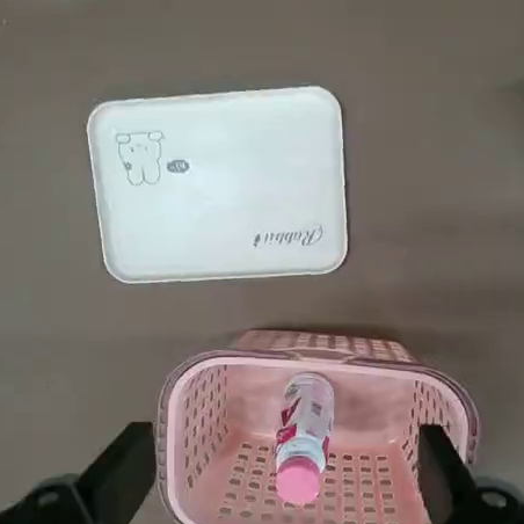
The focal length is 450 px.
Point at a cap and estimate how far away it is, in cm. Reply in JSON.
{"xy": [299, 475], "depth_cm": 39.3}
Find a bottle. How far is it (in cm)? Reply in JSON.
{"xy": [306, 416], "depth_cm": 46.3}
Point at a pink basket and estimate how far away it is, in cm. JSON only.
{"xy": [219, 405], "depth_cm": 56.3}
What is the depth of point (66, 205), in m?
0.569
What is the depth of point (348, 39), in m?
0.522
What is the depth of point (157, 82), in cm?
53.9
